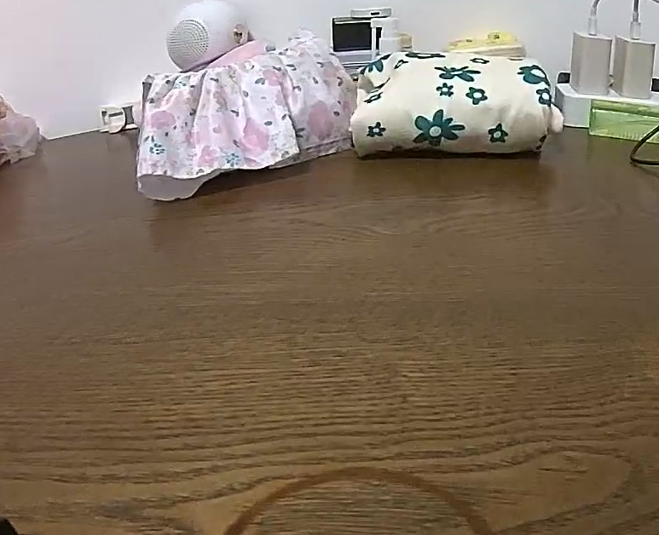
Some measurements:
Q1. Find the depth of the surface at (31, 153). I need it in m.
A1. approximately 0.678 m

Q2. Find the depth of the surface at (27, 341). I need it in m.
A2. approximately 0.281 m

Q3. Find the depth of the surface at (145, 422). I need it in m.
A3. approximately 0.215 m

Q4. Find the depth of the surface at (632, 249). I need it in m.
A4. approximately 0.303 m

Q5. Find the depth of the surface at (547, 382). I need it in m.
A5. approximately 0.211 m

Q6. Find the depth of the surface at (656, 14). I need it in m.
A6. approximately 0.572 m

